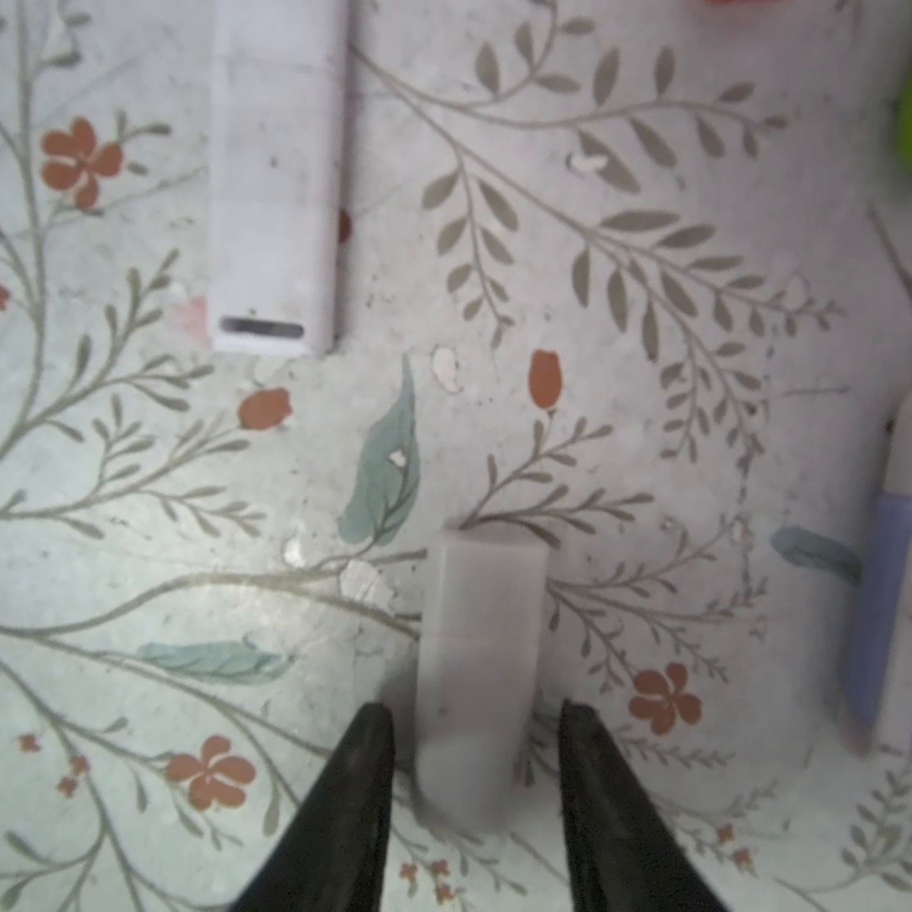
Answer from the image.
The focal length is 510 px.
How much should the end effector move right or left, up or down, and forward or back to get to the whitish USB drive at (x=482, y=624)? 0.001 m to the right, 0.021 m up, 0.005 m forward.
